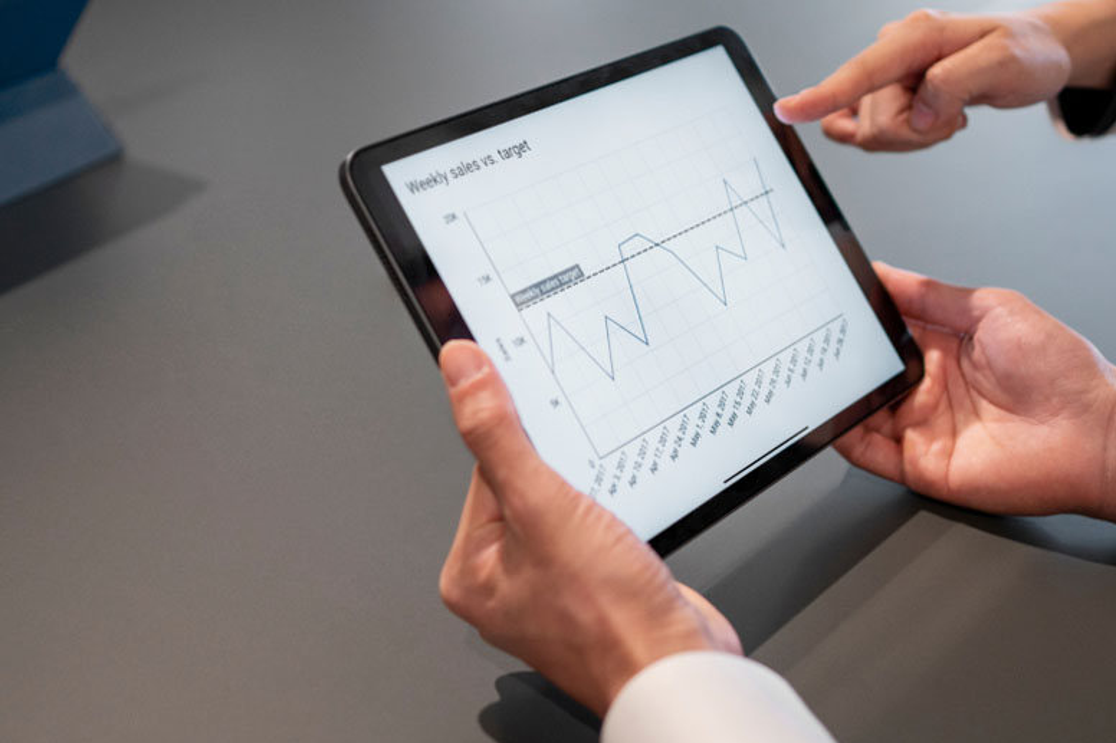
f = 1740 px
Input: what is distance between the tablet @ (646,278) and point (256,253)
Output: 391 millimetres
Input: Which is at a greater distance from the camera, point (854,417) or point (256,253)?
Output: Point (256,253)
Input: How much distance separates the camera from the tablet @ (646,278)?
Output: 872 millimetres
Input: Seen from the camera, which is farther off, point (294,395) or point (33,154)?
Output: Point (33,154)
